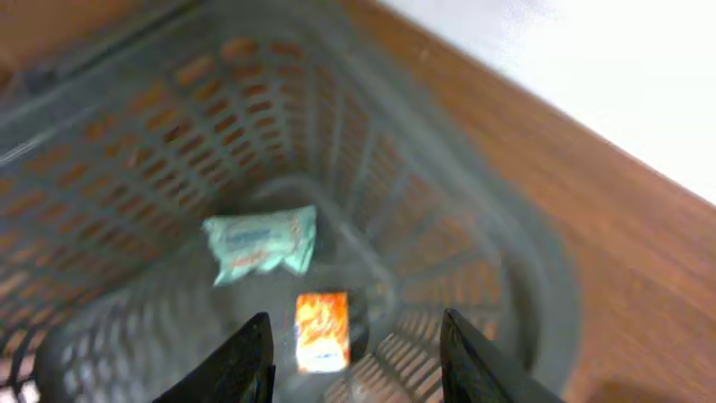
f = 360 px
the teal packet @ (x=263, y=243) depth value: 395mm.
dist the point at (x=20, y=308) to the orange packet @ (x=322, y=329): 276mm.
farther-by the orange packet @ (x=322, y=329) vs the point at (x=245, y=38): 128mm.
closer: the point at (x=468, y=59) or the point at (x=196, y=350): The point at (x=196, y=350).
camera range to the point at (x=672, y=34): 369mm.
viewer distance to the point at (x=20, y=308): 326mm.
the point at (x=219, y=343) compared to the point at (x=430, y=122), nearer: The point at (x=430, y=122).
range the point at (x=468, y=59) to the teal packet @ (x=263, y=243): 407mm.
